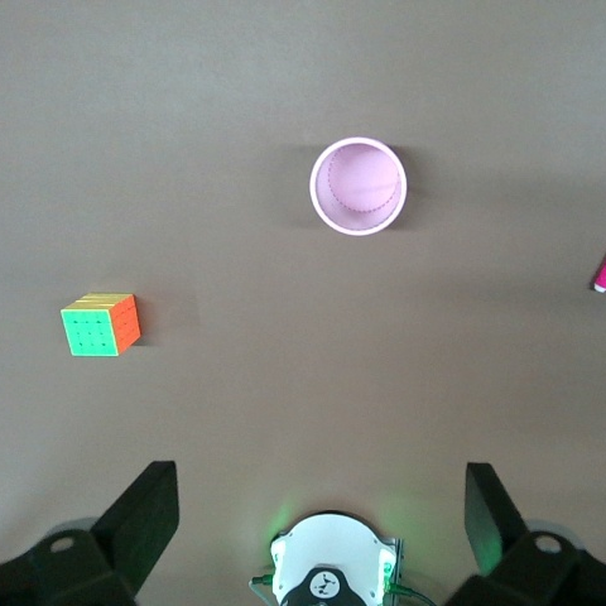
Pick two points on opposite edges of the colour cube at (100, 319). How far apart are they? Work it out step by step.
True size ≈ 7.7 cm
Edge pixels: (100, 293), (100, 355)
Size in pixels = 355 − 293 = 62 px
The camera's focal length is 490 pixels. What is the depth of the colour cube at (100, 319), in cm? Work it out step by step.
Depth = focal length × true size ÷ size in pixels = 490 × 7.7 ÷ 62 = 60.9 cm
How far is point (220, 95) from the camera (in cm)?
52.5
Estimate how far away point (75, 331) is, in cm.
57.5
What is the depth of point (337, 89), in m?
0.514
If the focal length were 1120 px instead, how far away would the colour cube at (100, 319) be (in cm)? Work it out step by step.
Depth = focal length × true size ÷ size in pixels = 1120 × 7.7 ÷ 62 = 139.1 cm
